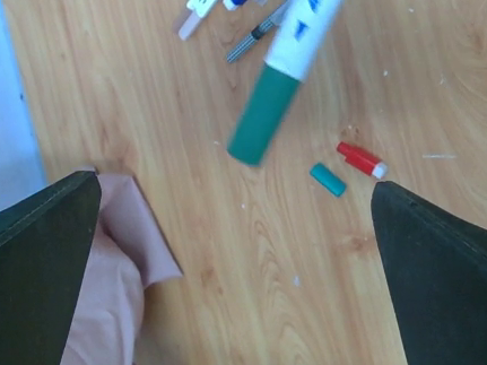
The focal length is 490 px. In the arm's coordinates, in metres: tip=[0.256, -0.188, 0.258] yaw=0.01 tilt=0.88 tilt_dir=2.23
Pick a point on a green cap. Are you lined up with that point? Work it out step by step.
Green cap: at (266, 109)
Going straight down, the gripper lands at: (446, 97)
Offset right in the image ≈ 0.007 m, after correcting for the viewing angle (in raw pixels, the point is left of the landing spot)
Offset up in the image ≈ 0.024 m, after correcting for the viewing angle (in raw pixels, the point is below the landing spot)
Image right, in the arm's axes = (cos(yaw), sin(yaw)) = (cos(0.01), sin(0.01)) = (1.000, 0.010)
Image up, in the arm's axes = (-sin(yaw), cos(yaw)) = (-0.010, 1.000)
Move = offset right · image right + offset up · image up = 0.007 · (1.000, 0.010) + 0.024 · (-0.010, 1.000) = (0.007, 0.024) m
Goal = tip + move = (0.256, -0.188) + (0.007, 0.024) = (0.263, -0.164) m
Distance to move = √(0.007² + 0.024²) = 0.025 m
Lined up (within 0.02 m)? 0.025 ≥ 0.02, so no
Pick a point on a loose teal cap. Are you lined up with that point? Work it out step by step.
Loose teal cap: at (327, 180)
Going straight down, the gripper lands at: (446, 97)
Offset right in the image ≈ -0.082 m
Offset up in the image ≈ -0.074 m
Image right, in the arm's axes = (cos(yaw), sin(yaw)) = (cos(0.01), sin(0.01)) = (1.000, 0.010)
Image up, in the arm's axes = (-sin(yaw), cos(yaw)) = (-0.010, 1.000)
Move = offset right · image right + offset up · image up = -0.082 · (1.000, 0.010) + (-0.074) · (-0.010, 1.000) = (-0.081, -0.075) m
Goal = tip + move = (0.256, -0.188) + (-0.081, -0.075) = (0.175, -0.263) m
Distance to move = √((-0.081)² + (-0.075)²) = 0.110 m
Lined up (within 0.02 m)? 0.110 ≥ 0.02, so no
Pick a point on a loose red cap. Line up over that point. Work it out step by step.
Loose red cap: at (361, 161)
Going straight down, the gripper lands at: (446, 97)
Offset right in the image ≈ -0.054 m
Offset up in the image ≈ -0.052 m
Image right, in the arm's axes = (cos(yaw), sin(yaw)) = (cos(0.01), sin(0.01)) = (1.000, 0.010)
Image up, in the arm's axes = (-sin(yaw), cos(yaw)) = (-0.010, 1.000)
Move = offset right · image right + offset up · image up = -0.054 · (1.000, 0.010) + (-0.052) · (-0.010, 1.000) = (-0.053, -0.053) m
Goal = tip + move = (0.256, -0.188) + (-0.053, -0.053) = (0.203, -0.241) m
Distance to move = √((-0.053)² + (-0.053)²) = 0.075 m
Lined up already (within 0.02 m)? 0.075 ≥ 0.02, so no
